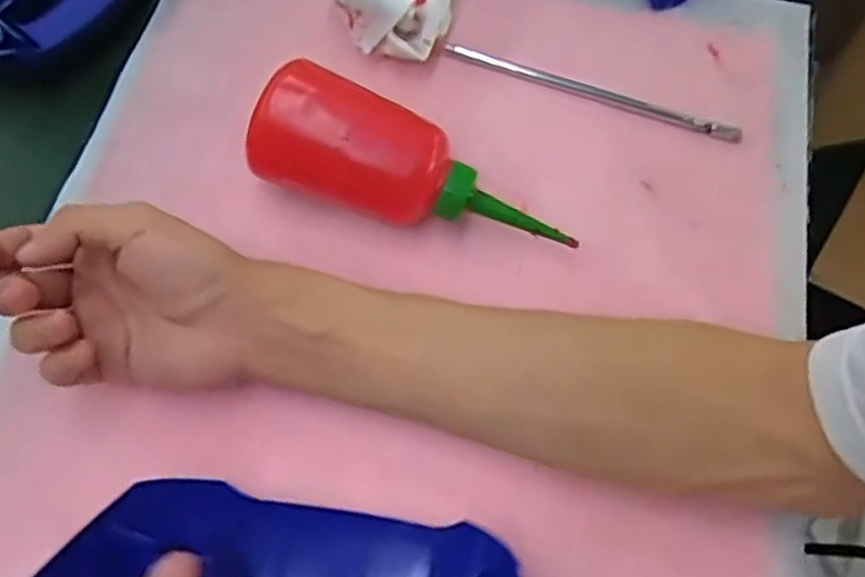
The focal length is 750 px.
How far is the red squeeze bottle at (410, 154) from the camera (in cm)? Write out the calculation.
Opposite edges: (259, 95), (575, 246)
True span: about 18.3 cm
Span in pixels = sqrt((575 - 259)^2 + (246 - 95)^2) = 350 px
Distance from the camera = focal length * true span / span in pixels = 750 * 18.3 / 350 = 39.2 cm
